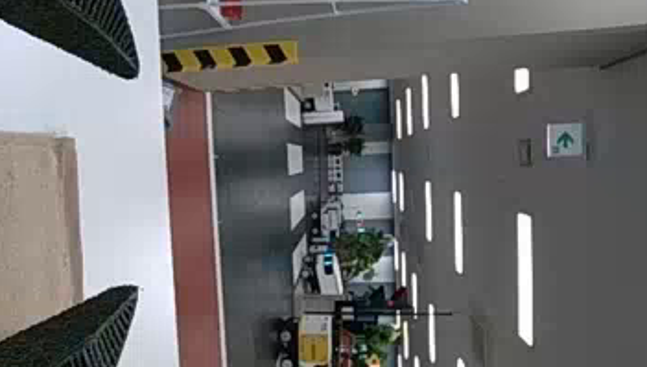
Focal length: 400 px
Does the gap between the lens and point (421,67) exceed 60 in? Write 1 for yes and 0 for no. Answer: 1
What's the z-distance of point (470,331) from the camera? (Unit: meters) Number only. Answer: 5.889
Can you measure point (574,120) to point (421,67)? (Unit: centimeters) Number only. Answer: 141.3
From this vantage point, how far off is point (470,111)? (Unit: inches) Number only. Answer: 220.4
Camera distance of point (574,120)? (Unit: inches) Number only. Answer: 119.9
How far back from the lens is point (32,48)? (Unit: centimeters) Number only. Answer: 30.8
